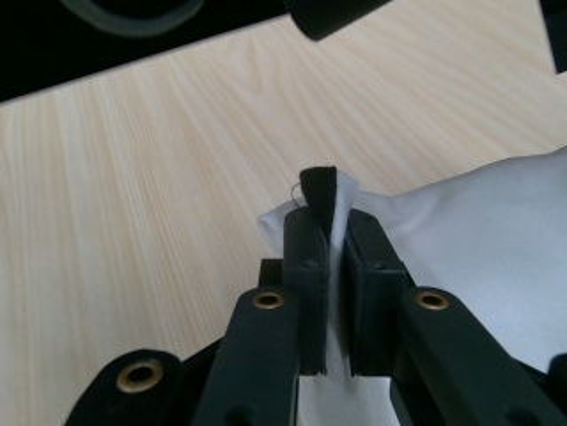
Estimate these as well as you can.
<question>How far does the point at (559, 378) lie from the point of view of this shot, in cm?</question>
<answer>About 5.2 centimeters.</answer>
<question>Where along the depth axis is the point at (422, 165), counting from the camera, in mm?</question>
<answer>About 213 millimeters.</answer>
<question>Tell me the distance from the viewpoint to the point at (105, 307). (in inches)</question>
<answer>About 7.1 inches.</answer>
